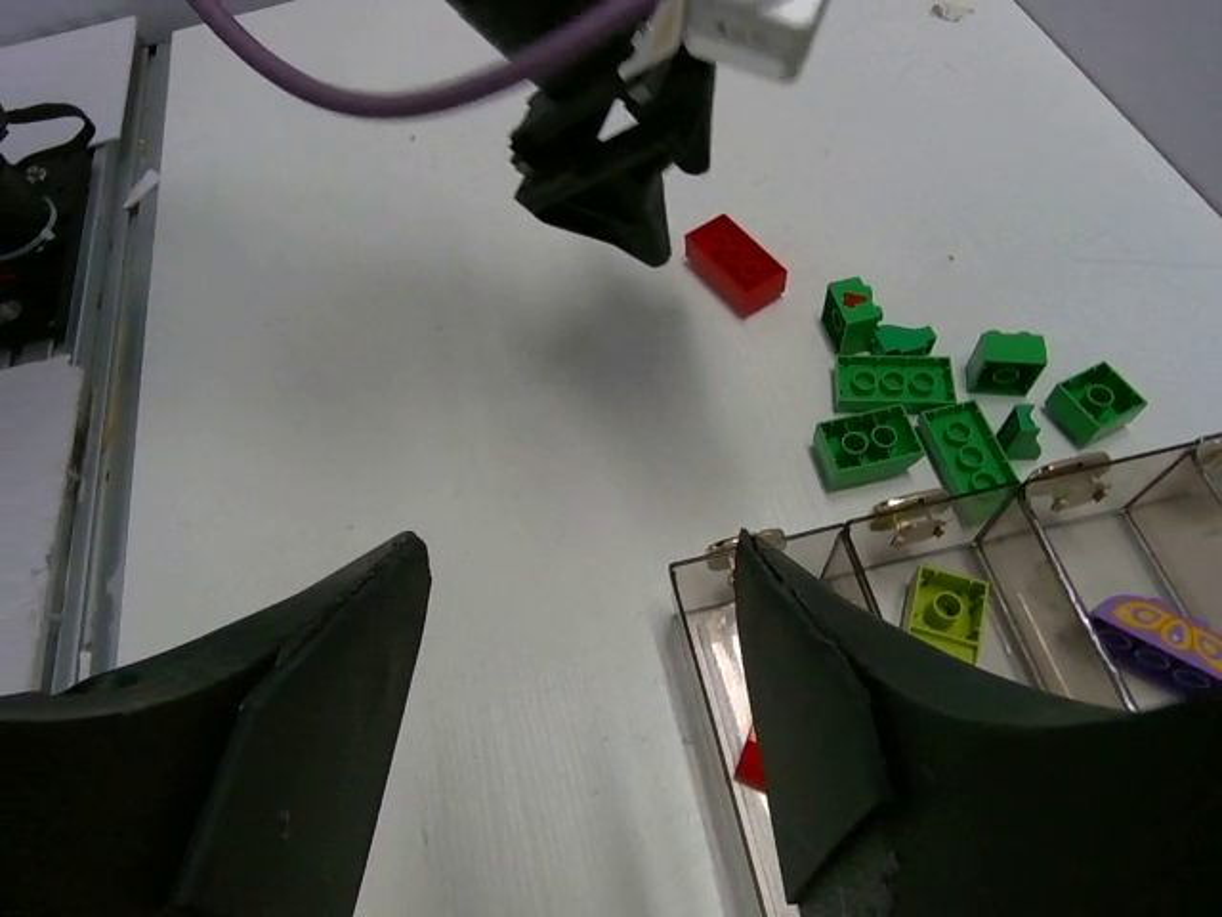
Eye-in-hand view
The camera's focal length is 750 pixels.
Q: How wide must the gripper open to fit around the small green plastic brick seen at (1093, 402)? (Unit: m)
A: 0.042 m
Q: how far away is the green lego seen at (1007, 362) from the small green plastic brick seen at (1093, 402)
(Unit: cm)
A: 4.8 cm
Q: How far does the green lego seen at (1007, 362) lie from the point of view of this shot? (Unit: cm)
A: 39.5 cm
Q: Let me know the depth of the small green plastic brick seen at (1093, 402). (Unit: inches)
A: 15.3 in
